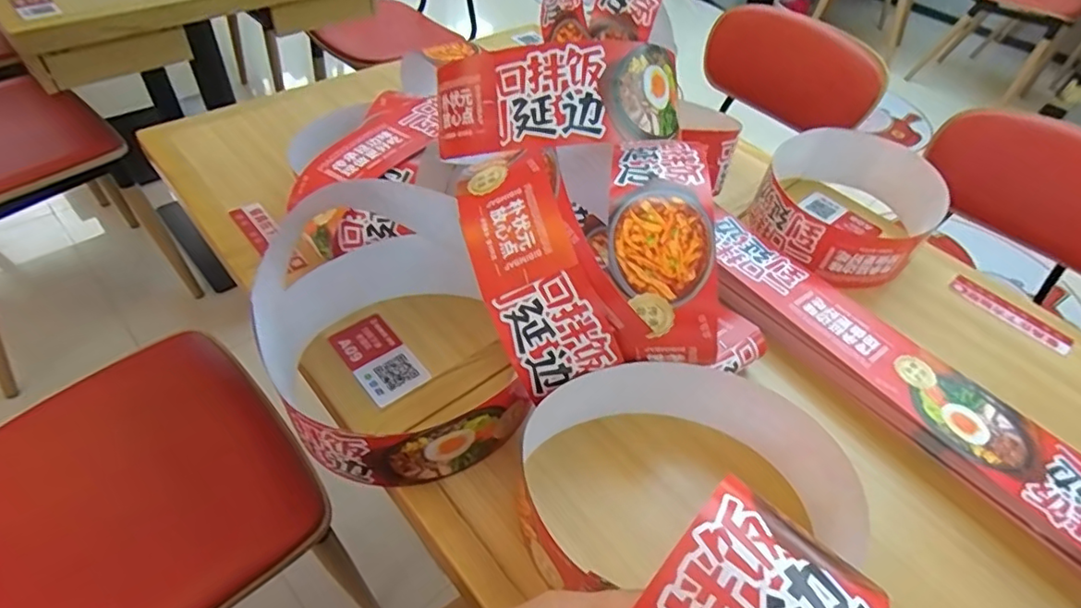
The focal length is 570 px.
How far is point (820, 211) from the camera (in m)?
0.671
